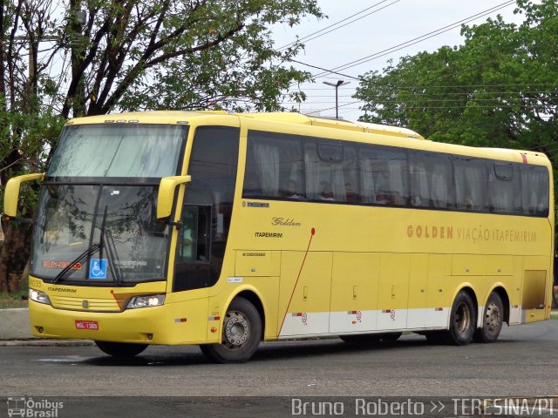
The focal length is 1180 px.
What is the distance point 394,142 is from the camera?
20906mm

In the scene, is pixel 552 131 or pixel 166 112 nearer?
pixel 166 112

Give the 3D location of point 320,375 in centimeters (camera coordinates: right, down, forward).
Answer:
(53, 214, 1508)

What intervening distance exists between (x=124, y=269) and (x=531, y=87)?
143 feet

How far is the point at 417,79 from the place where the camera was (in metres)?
66.7

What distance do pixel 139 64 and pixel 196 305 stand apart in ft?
37.9

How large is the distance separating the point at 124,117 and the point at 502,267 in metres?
10.1

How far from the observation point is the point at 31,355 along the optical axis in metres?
17.7

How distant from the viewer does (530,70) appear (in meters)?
56.6

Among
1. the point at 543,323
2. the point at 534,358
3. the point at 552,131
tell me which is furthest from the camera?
the point at 552,131

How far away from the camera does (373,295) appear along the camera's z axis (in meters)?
20.1

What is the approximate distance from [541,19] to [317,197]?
139ft

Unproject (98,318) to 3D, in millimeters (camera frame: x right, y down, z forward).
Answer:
(-2415, 1467, 15789)

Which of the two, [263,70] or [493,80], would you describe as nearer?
[263,70]

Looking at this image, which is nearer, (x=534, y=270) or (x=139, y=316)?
(x=139, y=316)

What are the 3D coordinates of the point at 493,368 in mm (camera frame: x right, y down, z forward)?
(3072, 2287, 16828)

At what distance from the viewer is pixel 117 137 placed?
16.7 metres

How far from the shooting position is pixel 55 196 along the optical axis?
16.7 metres

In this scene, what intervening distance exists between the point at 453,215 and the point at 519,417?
1130 cm

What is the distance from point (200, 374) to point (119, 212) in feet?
8.88

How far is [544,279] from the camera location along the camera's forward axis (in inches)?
999

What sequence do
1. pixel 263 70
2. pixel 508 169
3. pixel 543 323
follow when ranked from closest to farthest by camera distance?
1. pixel 508 169
2. pixel 263 70
3. pixel 543 323

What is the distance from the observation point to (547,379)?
15.3m
